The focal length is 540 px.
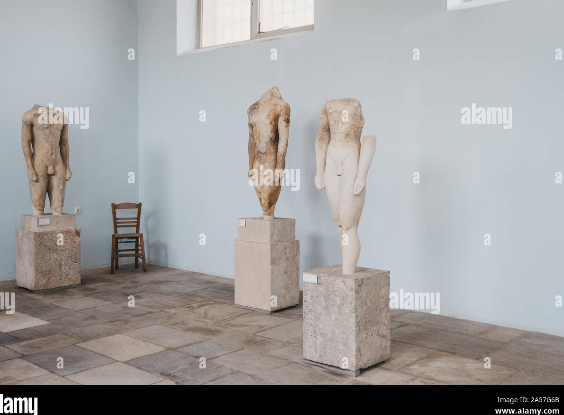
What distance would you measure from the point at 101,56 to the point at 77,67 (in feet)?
1.39

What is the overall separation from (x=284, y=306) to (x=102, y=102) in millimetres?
4045

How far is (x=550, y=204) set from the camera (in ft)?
14.2

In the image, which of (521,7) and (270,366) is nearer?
(270,366)

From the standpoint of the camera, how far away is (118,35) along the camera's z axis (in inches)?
292

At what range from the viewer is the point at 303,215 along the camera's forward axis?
19.5 feet

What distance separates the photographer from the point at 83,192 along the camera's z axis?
7.07 meters

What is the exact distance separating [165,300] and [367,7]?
11.7ft

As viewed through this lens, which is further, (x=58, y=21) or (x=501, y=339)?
(x=58, y=21)

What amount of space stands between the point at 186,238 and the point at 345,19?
3.46 metres

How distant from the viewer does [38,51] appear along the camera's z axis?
6515mm

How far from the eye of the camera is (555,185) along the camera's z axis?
429cm

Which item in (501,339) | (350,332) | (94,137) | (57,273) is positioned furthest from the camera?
(94,137)

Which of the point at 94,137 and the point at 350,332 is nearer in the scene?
the point at 350,332

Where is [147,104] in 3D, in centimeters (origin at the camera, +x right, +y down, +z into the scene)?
(-191, -147, 758)

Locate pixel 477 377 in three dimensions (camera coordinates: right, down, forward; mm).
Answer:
(1216, 1054, 3358)

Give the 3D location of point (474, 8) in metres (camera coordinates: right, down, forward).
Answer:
(1.66, -1.72, 4.64)

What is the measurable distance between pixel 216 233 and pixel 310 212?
1495 mm

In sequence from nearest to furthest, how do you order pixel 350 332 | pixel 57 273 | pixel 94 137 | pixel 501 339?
pixel 350 332 < pixel 501 339 < pixel 57 273 < pixel 94 137

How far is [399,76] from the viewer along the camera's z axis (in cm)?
512

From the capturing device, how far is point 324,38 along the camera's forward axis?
18.5ft

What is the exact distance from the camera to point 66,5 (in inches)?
267

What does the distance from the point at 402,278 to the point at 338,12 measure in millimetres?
2787
